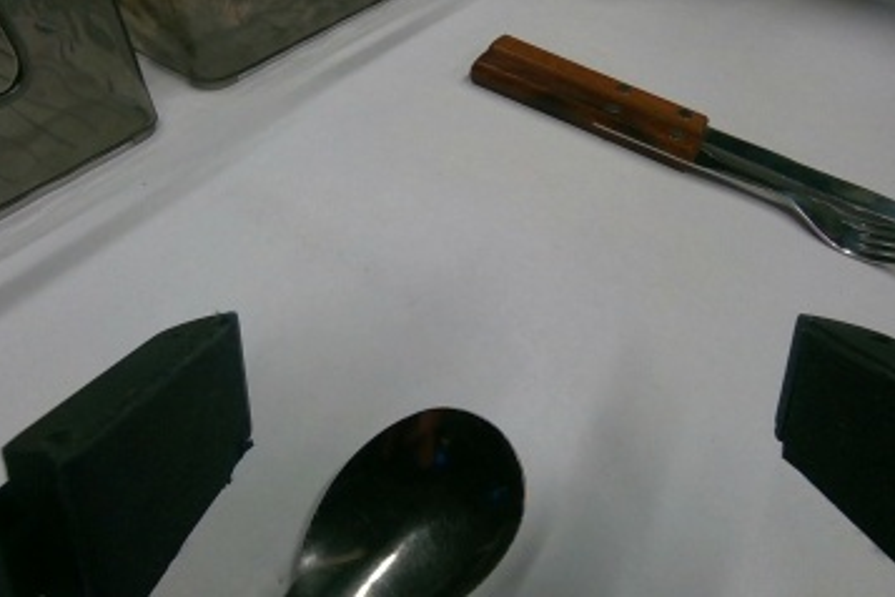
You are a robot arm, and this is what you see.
> The knife handle and the spoon: which of them is farther from the lens?
knife handle
> Estimate the actual length of the knife handle. Give it in centimetres. Digits only.
9.7
